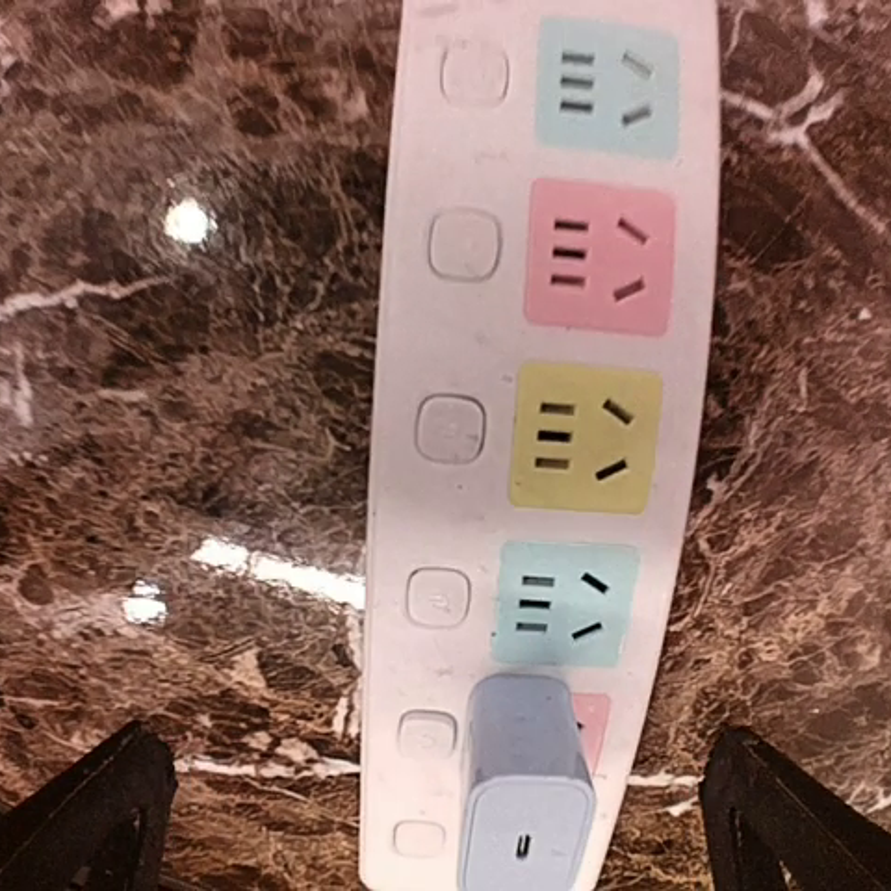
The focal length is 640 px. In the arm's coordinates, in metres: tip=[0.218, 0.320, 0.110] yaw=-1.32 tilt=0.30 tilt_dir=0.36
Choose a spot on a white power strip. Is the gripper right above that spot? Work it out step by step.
White power strip: at (552, 221)
Going straight down, the gripper lands at: (449, 622)
Gap right in the picture ~ 0.023 m
Gap up in the picture ~ 0.095 m
Picture right, in the arm's axes = (cos(yaw), sin(yaw)) = (cos(-1.32), sin(-1.32)) = (0.248, -0.969)
Picture up, in the arm's axes = (-sin(yaw), cos(yaw)) = (0.969, 0.248)
Move = gap right * picture right + gap up * picture up = 0.023 * (0.248, -0.969) + 0.095 * (0.969, 0.248) = (0.098, 0.001) m
Goal = tip + move = (0.218, 0.320) + (0.098, 0.001) = (0.316, 0.321) m
Length of the move = sqrt(0.098**2 + 0.001**2) = 0.098 m
Lined up (within 0.02 m)? 0.098 >= 0.02, so no
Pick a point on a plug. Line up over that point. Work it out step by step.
Plug: at (531, 797)
Going straight down, the gripper lands at: (449, 622)
Gap right in the picture ~ 0.018 m
Gap up in the picture ~ -0.023 m
Picture right, in the arm's axes = (cos(yaw), sin(yaw)) = (cos(-1.32), sin(-1.32)) = (0.248, -0.969)
Picture up, in the arm's axes = (-sin(yaw), cos(yaw)) = (0.969, 0.248)
Move = gap right * picture right + gap up * picture up = 0.018 * (0.248, -0.969) + (-0.023) * (0.969, 0.248) = (-0.018, -0.023) m
Goal = tip + move = (0.218, 0.320) + (-0.018, -0.023) = (0.200, 0.297) m
Length of the move = sqrt((-0.018)**2 + (-0.023)**2) = 0.029 m
Lined up before the move (within 0.02 m)? 0.029 >= 0.02, so no
